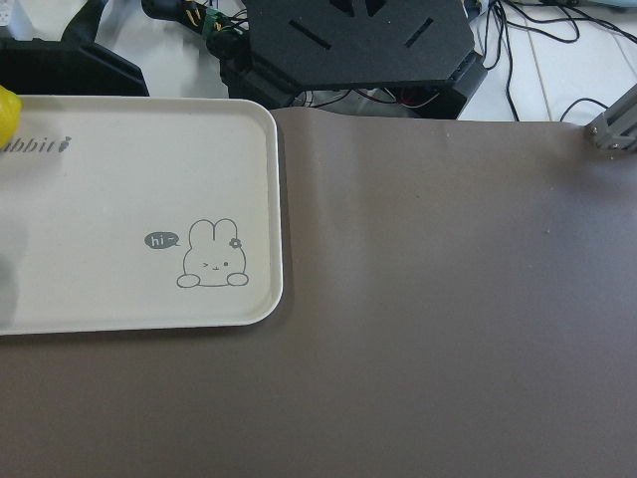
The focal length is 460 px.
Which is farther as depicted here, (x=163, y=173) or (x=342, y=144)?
(x=342, y=144)

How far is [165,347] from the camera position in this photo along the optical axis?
1.228ft

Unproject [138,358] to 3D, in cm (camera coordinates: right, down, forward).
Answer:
(-14.3, 9.3, 36.9)

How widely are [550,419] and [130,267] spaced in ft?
1.244

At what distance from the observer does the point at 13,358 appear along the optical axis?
357mm

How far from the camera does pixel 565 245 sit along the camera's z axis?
453mm

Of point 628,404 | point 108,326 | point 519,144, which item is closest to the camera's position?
point 108,326

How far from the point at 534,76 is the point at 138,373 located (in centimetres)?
64.5

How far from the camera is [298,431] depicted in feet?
1.196

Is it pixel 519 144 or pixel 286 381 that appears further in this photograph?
pixel 519 144

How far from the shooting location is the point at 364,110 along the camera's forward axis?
609 millimetres

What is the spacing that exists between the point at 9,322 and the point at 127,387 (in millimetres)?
108

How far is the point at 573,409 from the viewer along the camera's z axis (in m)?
0.398

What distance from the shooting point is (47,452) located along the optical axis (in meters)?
0.338

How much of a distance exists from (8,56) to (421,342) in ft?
1.459

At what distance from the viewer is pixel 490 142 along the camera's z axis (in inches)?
19.10

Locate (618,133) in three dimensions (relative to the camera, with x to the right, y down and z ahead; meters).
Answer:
(0.309, -0.111, 0.475)

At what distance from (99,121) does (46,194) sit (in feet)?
0.277

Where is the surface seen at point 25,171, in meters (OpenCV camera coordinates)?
(-0.261, -0.062, 0.411)

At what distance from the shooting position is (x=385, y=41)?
1.607ft

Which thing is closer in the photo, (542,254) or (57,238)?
(57,238)

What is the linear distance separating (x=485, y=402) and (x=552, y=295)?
0.407ft

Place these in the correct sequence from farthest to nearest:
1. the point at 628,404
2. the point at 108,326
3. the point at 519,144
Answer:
the point at 519,144, the point at 628,404, the point at 108,326
